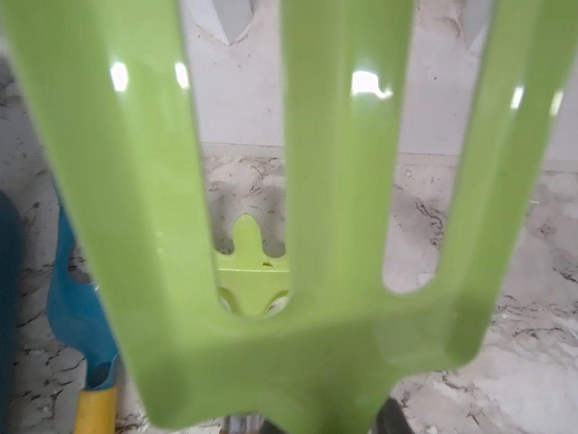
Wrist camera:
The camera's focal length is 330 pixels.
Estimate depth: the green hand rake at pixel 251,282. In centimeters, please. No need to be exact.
~19 centimeters
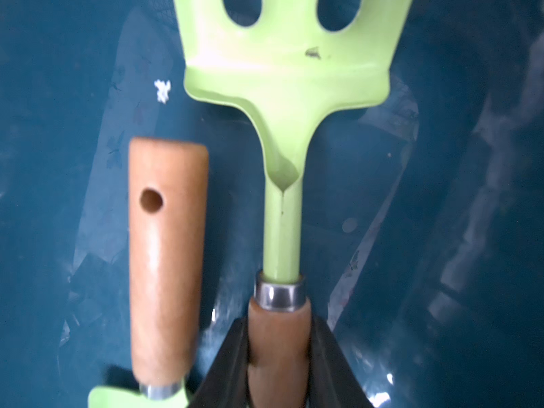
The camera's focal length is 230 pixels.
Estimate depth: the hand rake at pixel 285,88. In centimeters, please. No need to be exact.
~8 centimeters
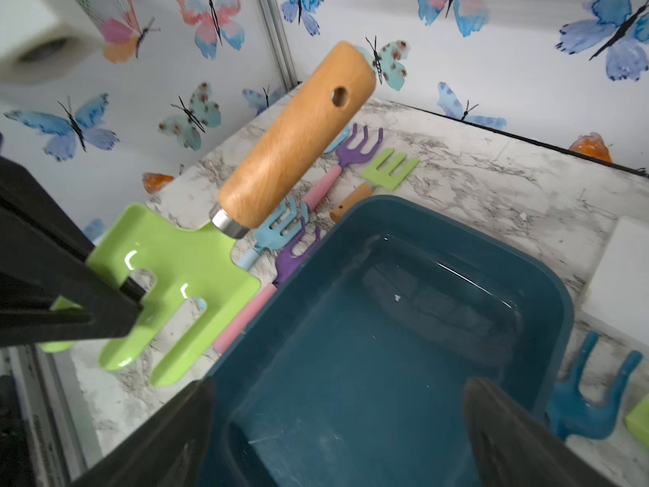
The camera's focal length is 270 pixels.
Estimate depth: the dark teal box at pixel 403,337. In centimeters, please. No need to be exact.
~32 centimeters
